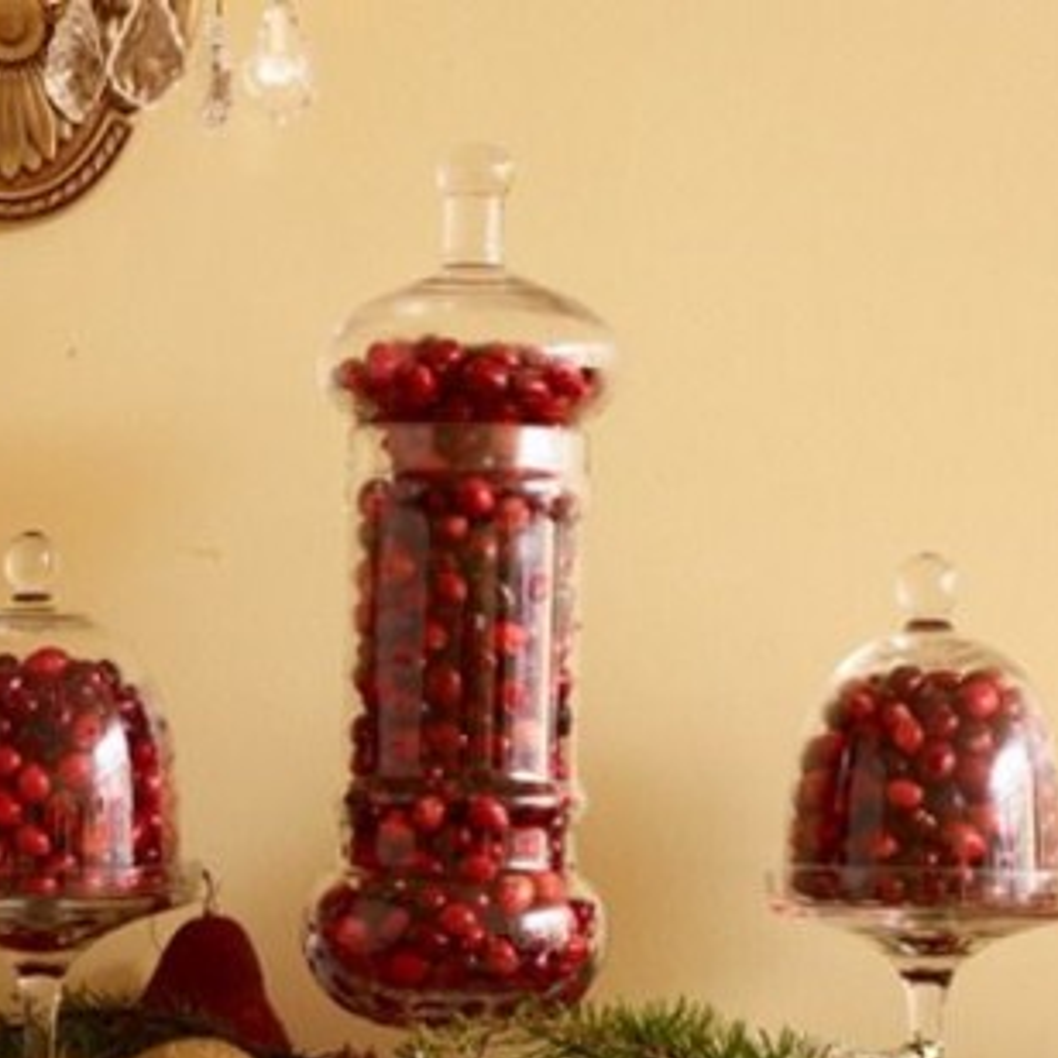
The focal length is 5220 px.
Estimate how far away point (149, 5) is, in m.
2.016
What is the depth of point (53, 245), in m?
2.056
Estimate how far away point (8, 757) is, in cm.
188.0
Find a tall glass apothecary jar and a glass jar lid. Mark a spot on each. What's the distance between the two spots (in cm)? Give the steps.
Tall glass apothecary jar: at (462, 650), depth: about 186.4 cm
Glass jar lid: at (472, 328), depth: about 189.7 cm
Offset across the image: about 11.9 cm
Depth offset = 189.7 - 186.4 = 3.3 cm
Straight-line distance = sqrt(offset across the image^2 + depth offset^2) = sqrt(11.9^2 + 3.3^2) = 12.3 cm
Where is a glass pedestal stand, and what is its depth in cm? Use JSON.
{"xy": [939, 949], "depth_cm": 191.3}
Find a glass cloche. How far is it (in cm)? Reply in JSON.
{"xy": [39, 795], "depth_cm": 188.1}
